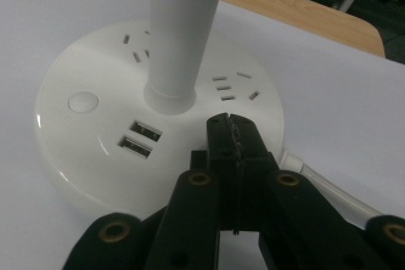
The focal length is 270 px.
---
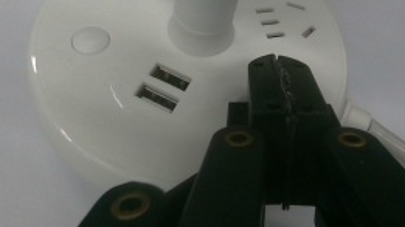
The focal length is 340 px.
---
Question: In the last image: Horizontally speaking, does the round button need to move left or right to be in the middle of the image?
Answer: right

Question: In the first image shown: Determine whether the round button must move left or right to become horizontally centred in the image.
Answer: right

